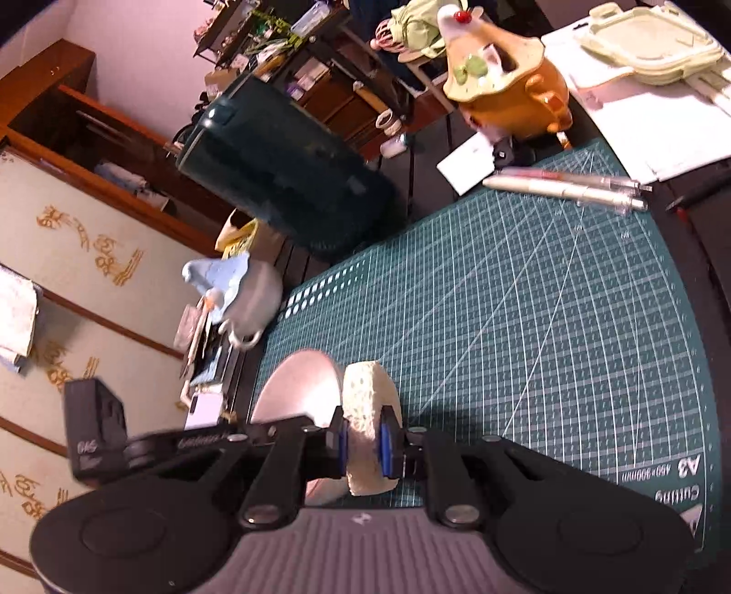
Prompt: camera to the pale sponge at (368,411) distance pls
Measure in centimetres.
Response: 13 cm, roughly.

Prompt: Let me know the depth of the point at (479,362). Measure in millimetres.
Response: About 217 mm from the camera.

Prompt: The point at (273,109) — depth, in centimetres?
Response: Maybe 25 cm.

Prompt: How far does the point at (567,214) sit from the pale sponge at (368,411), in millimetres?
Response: The distance is about 200 mm.

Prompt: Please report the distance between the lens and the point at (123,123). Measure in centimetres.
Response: Looks like 158 cm.

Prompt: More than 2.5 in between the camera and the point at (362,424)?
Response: Yep

